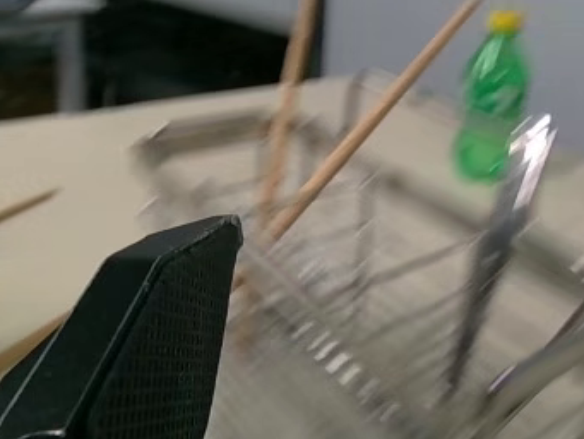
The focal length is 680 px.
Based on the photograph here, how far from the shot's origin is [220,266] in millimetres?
95

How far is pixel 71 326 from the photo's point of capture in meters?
0.07

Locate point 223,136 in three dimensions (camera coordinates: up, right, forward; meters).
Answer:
(0.040, -0.032, 0.331)

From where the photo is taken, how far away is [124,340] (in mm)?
67

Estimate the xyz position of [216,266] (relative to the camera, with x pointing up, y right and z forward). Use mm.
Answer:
(-6, -10, 93)

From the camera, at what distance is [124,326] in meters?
0.07

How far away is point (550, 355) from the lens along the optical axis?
184 mm

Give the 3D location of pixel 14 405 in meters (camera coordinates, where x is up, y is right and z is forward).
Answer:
(-0.016, -0.024, 0.062)

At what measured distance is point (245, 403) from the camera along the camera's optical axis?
0.33 metres

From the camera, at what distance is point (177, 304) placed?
0.257ft

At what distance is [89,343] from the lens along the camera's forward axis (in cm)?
6.6

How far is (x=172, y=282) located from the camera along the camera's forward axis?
0.252 feet
